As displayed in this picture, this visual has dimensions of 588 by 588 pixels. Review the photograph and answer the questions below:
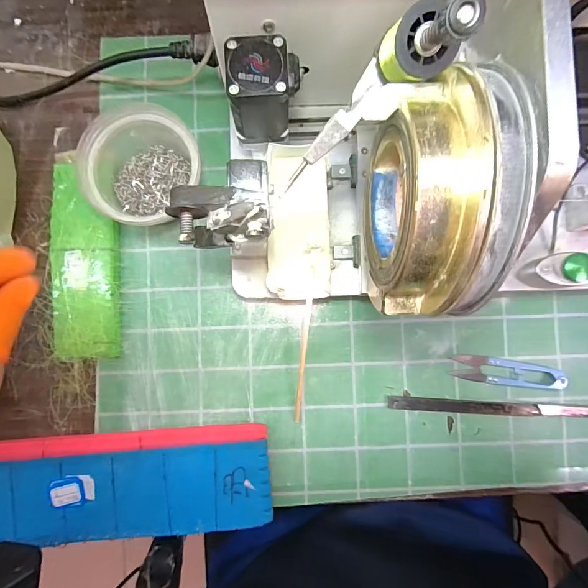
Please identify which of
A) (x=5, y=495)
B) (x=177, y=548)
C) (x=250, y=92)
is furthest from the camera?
(x=177, y=548)

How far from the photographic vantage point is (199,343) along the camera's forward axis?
334 millimetres

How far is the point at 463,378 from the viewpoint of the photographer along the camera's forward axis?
13.19 inches

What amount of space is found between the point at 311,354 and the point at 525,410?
20.0cm

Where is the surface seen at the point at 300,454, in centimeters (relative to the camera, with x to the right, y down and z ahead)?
(0.6, 15.0, 32.4)

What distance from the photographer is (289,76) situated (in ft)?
0.806

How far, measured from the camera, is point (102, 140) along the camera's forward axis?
30.6 centimetres

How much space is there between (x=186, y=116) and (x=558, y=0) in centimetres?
30.4

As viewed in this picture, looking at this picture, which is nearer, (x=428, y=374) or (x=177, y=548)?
(x=428, y=374)

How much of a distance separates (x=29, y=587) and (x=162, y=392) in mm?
155

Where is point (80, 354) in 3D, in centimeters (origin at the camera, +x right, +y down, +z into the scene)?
(-19.8, 5.7, 32.1)

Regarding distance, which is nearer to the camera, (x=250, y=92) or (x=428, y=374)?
(x=250, y=92)

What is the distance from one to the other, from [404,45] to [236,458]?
0.988 ft

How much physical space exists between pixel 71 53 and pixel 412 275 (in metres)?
0.414

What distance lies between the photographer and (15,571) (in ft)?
0.692

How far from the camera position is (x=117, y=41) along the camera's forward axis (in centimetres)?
36.7

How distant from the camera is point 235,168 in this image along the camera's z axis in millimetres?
221

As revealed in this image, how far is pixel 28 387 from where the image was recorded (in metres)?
0.329

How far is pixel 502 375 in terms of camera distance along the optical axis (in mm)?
331

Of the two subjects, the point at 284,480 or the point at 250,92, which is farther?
the point at 284,480

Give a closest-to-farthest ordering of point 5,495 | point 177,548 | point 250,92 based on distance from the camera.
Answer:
1. point 250,92
2. point 5,495
3. point 177,548

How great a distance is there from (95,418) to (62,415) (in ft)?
0.106

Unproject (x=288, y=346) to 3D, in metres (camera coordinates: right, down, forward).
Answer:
(-0.006, 0.051, 0.335)
